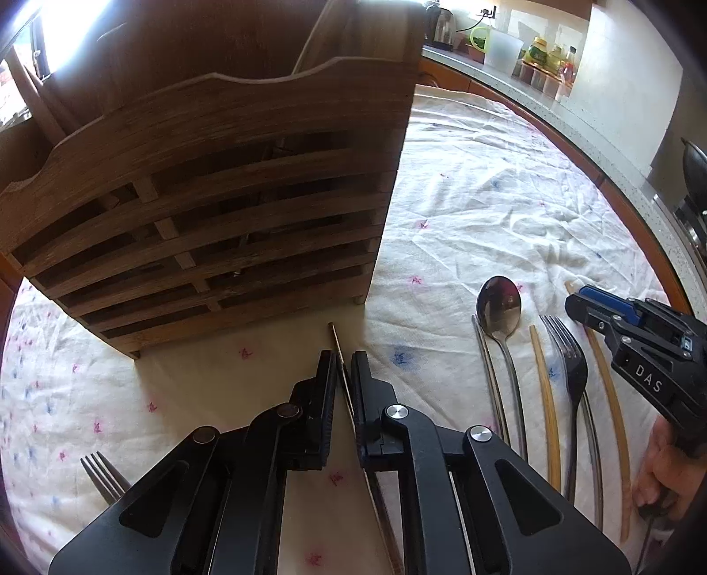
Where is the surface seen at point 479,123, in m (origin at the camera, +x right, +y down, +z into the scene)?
(0.203, -0.243, 0.305)

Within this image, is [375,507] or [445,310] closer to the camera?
[375,507]

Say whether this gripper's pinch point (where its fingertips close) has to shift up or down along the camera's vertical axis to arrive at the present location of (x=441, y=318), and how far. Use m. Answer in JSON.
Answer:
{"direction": "up", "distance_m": 0.019}

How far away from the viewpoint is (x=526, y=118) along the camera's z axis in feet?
1.327

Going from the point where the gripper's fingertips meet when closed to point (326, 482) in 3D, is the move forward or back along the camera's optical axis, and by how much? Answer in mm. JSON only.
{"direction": "back", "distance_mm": 35}

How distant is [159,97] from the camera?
0.124 ft

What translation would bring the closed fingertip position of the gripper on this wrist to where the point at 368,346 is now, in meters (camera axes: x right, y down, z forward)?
(0.014, -0.007, 0.001)

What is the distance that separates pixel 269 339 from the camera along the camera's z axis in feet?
0.427

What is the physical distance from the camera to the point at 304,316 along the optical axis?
13.8 centimetres

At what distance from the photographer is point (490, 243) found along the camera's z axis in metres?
0.175

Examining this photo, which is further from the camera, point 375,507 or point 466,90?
point 466,90

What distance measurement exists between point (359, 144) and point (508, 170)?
0.266m

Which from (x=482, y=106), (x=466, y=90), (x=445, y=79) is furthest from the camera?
(x=445, y=79)

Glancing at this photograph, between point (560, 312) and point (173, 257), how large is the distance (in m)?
0.223

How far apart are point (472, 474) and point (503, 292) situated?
0.110 meters

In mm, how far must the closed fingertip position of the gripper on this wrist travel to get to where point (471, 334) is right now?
73

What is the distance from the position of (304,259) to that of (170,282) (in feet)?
0.170

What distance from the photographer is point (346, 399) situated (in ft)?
0.381

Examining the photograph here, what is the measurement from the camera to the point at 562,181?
248 millimetres

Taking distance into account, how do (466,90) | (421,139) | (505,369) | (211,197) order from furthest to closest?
(466,90), (421,139), (505,369), (211,197)

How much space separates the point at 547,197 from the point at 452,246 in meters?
0.172

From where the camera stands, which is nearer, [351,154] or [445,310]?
[351,154]

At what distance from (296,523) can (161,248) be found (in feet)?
0.390

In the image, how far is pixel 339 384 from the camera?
4.74 inches

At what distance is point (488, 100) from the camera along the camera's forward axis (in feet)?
1.166

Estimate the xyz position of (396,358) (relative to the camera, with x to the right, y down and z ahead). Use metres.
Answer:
(0.027, 0.033, 0.128)

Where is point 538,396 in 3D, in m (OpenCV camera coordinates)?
(0.112, 0.060, 0.115)
